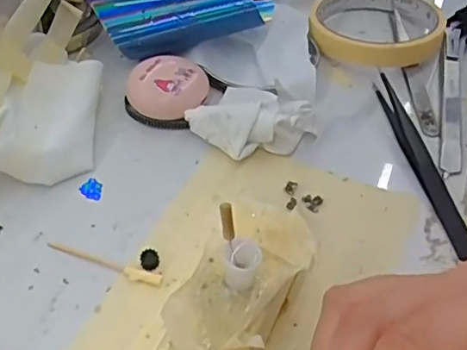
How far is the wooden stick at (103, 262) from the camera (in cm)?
26.2
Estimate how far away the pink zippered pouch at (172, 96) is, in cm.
33.9
